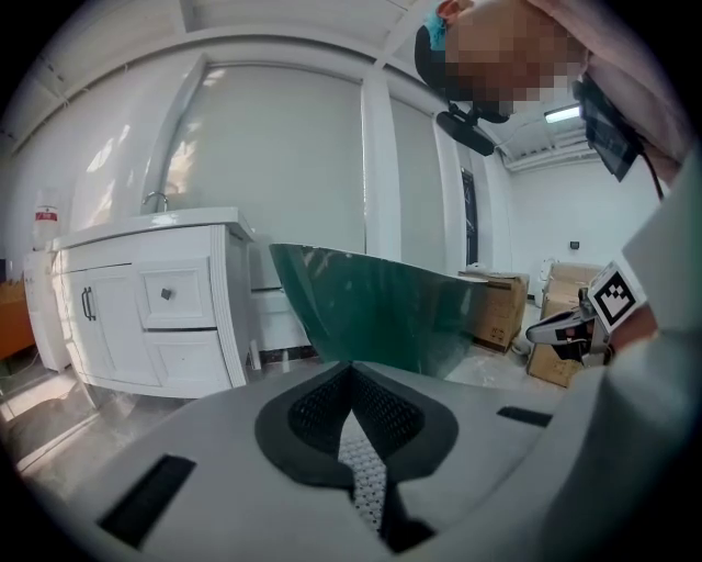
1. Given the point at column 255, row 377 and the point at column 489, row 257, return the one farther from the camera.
point at column 489, row 257
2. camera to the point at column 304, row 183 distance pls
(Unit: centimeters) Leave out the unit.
107.0
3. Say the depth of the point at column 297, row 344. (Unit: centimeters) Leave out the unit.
98.5
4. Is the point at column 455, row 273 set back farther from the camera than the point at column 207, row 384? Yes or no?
Yes
